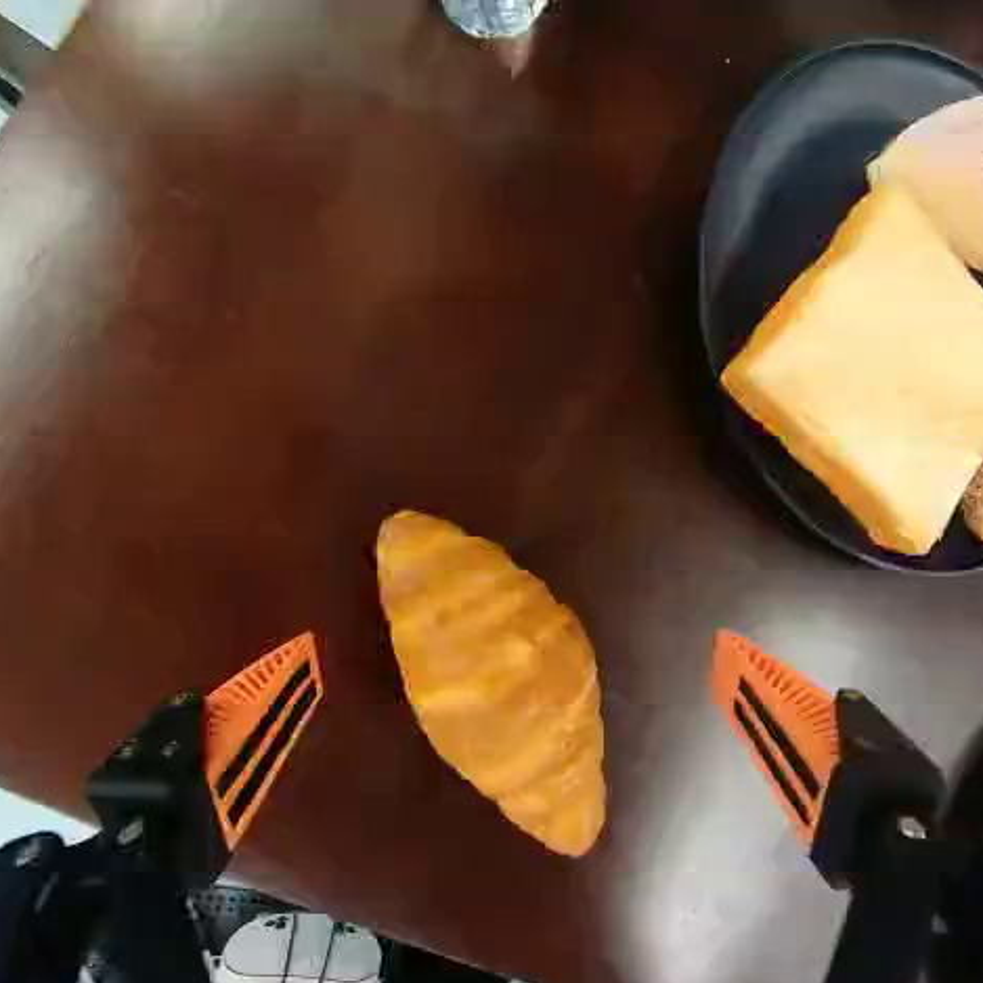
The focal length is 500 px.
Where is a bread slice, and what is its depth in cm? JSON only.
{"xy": [887, 372], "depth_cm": 19.8}
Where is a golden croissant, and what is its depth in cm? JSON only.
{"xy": [497, 661], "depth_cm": 16.4}
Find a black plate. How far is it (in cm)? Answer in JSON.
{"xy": [799, 147], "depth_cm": 22.6}
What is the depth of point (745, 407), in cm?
20.4
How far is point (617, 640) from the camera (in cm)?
21.7
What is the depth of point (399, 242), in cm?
19.7
